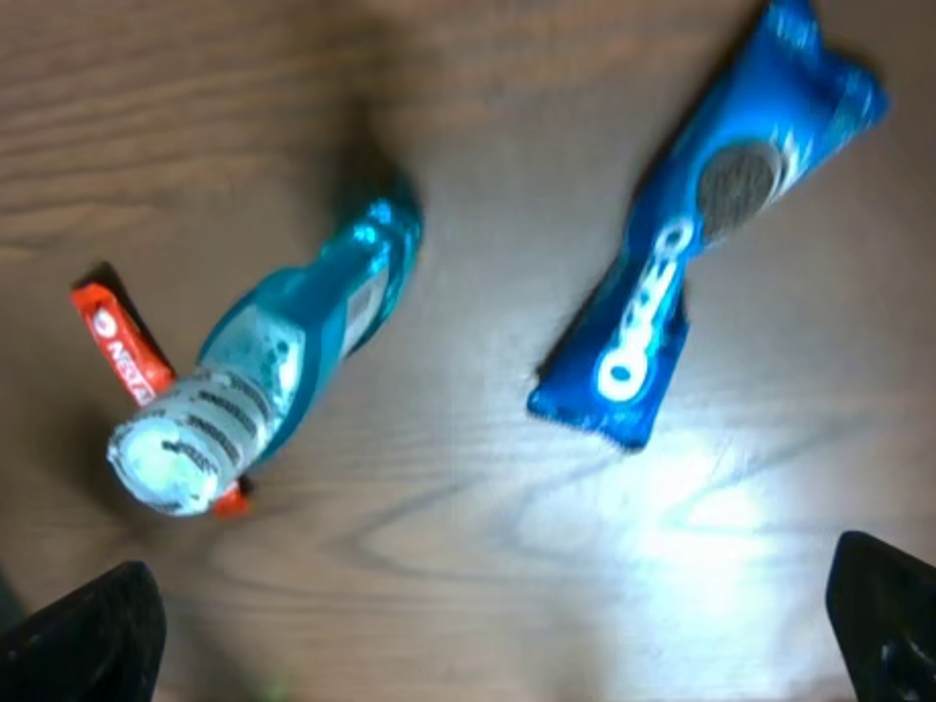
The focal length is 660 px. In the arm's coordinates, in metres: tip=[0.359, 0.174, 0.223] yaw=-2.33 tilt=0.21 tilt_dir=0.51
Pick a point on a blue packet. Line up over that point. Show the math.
Blue packet: pixel (794, 100)
Going straight down, the gripper lands at: (581, 265)
Offset right in the picture: about 0.075 m
Offset up in the picture: about 0.071 m
Picture right, in the arm's axes = (cos(yaw), sin(yaw)) = (cos(-2.33), sin(-2.33)) = (-0.688, -0.725)
Picture up, in the arm's axes = (-sin(yaw), cos(yaw)) = (0.725, -0.688)
Move = offset right * picture right + offset up * picture up = 0.075 * (-0.688, -0.725) + 0.071 * (0.725, -0.688) = (0.000, -0.103) m
Goal = tip + move = (0.359, 0.174) + (0.000, -0.103) = (0.359, 0.071) m
Length of the move = sqrt(0.000^2 + (-0.103)^2) = 0.103 m
Lined up before moving (within 0.02 m)? 0.103 >= 0.02, so no
